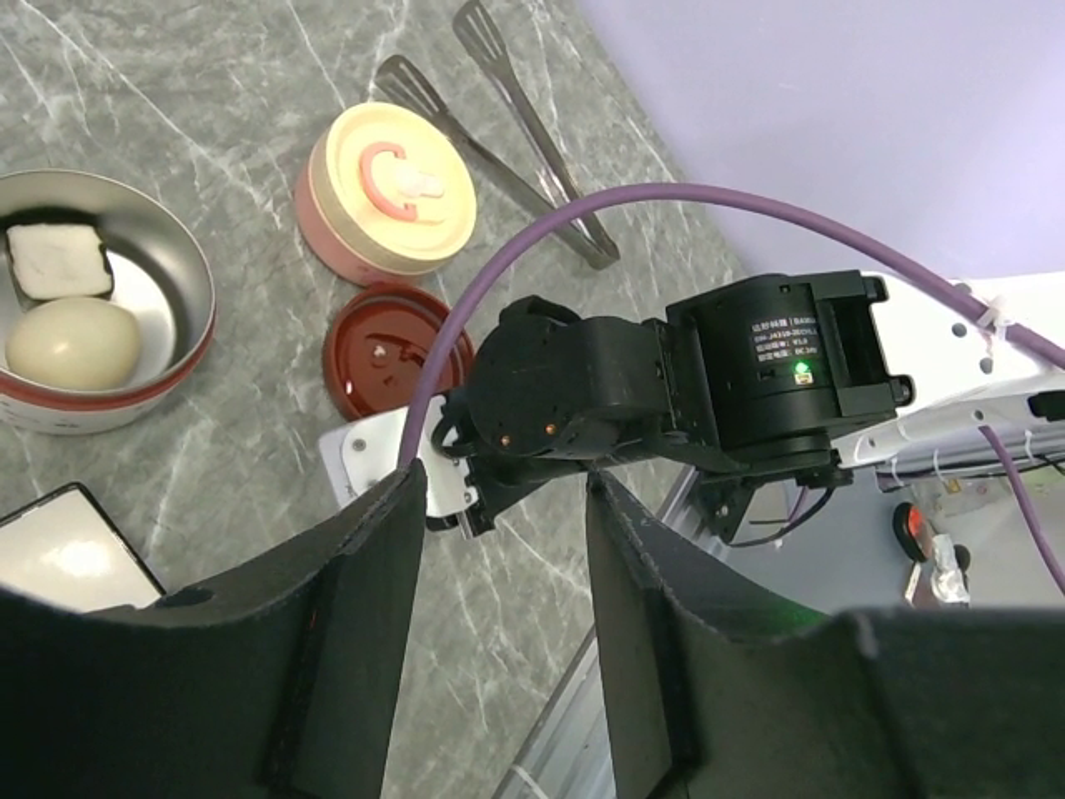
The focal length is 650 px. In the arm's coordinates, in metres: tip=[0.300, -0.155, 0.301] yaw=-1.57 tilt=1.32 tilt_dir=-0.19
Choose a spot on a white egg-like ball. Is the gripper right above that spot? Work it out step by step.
White egg-like ball: at (75, 342)
Where the gripper would land: (209, 581)
Gap right in the picture: about -0.091 m
Gap up in the picture: about 0.097 m
Picture right, in the arm's axes = (cos(yaw), sin(yaw)) = (cos(-1.57), sin(-1.57)) = (0.001, -1.000)
Picture up, in the arm's axes = (-sin(yaw), cos(yaw)) = (1.000, 0.001)
Move = gap right * picture right + gap up * picture up = -0.091 * (0.001, -1.000) + 0.097 * (1.000, 0.001) = (0.097, 0.091) m
Goal = tip + move = (0.300, -0.155) + (0.097, 0.091) = (0.397, -0.064) m
Distance to move = sqrt(0.097^2 + 0.091^2) = 0.133 m
Lined up (within 0.02 m)? 0.133 >= 0.02, so no
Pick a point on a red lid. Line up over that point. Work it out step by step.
Red lid: at (383, 333)
Where the gripper would land: (209, 581)
Gap right in the picture: about 0.081 m
Gap up in the picture: about 0.178 m
Picture right, in the arm's axes = (cos(yaw), sin(yaw)) = (cos(-1.57), sin(-1.57)) = (0.001, -1.000)
Picture up, in the arm's axes = (-sin(yaw), cos(yaw)) = (1.000, 0.001)
Move = gap right * picture right + gap up * picture up = 0.081 * (0.001, -1.000) + 0.178 * (1.000, 0.001) = (0.178, -0.081) m
Goal = tip + move = (0.300, -0.155) + (0.178, -0.081) = (0.478, -0.236) m
Distance to move = sqrt(0.178^2 + (-0.081)^2) = 0.196 m
Already lined up (within 0.02 m)? 0.196 >= 0.02, so no
